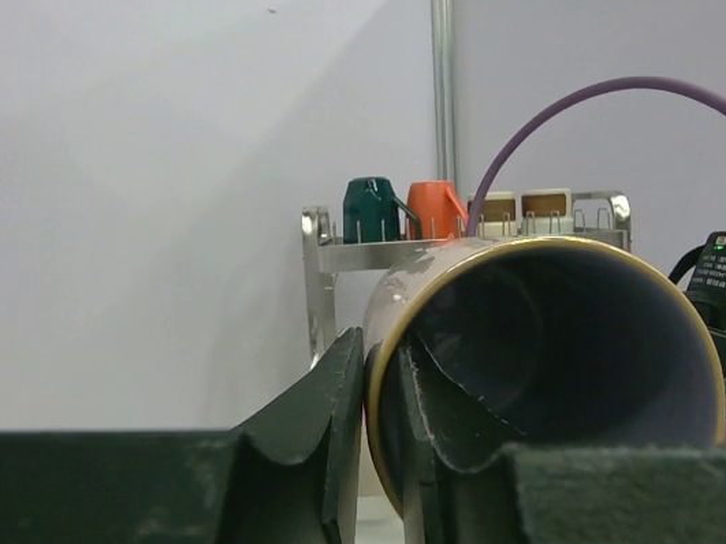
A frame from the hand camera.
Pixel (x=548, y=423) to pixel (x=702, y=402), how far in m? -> The real-world distance between pixel (x=548, y=423) and pixel (x=702, y=402) is approximately 0.056 metres.
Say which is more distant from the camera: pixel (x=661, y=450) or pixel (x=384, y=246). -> Of pixel (x=661, y=450) and pixel (x=384, y=246), the more distant from the viewpoint is pixel (x=384, y=246).
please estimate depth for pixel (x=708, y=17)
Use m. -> From the lens, pixel (x=708, y=17) is about 0.735 metres away.
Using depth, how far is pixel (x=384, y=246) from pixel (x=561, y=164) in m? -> From pixel (x=384, y=246) to pixel (x=561, y=164) it is 0.472 metres.
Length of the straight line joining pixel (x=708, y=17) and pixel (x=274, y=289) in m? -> The distance separating pixel (x=708, y=17) and pixel (x=274, y=289) is roughly 0.733 metres.
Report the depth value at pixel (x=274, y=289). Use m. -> The estimated depth of pixel (x=274, y=289) from the camera is 0.804 metres.
